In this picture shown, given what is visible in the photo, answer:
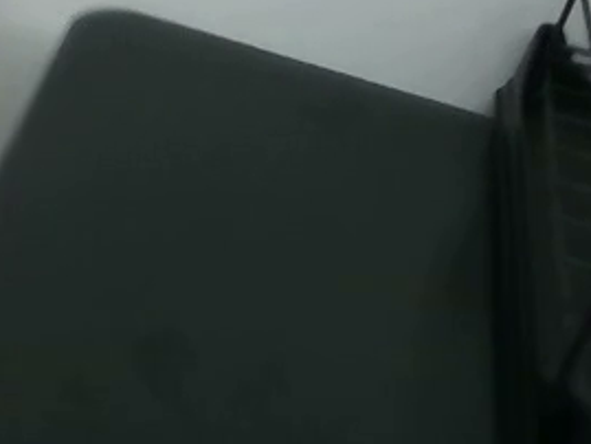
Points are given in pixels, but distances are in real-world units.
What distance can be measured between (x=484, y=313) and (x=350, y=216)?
0.262 feet

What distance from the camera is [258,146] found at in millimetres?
646

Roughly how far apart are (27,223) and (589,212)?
26.7cm

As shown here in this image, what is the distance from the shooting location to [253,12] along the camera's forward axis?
2.524 feet

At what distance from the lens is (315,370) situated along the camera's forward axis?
20.24 inches

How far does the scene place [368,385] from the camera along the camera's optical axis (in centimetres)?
51.4

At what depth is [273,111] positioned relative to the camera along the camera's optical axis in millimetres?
680

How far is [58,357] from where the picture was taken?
0.48 metres

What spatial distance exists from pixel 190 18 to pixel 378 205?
0.677 feet

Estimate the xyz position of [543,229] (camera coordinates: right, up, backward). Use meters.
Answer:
(0.112, -0.004, -0.606)

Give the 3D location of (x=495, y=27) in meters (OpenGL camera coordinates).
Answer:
(0.112, 0.109, -0.763)

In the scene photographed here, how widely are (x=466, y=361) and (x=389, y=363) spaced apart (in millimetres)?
36

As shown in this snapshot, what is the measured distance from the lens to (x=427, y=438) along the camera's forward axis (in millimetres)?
497

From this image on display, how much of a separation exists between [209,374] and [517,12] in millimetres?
351

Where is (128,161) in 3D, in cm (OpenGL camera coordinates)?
(-7.6, 2.7, -60.3)

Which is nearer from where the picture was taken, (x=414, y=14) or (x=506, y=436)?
(x=506, y=436)

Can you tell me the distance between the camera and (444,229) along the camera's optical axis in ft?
2.07

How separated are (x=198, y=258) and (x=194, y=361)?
0.07 m

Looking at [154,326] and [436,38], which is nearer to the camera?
[154,326]

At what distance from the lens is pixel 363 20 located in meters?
0.77

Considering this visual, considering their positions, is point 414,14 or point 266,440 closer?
point 266,440
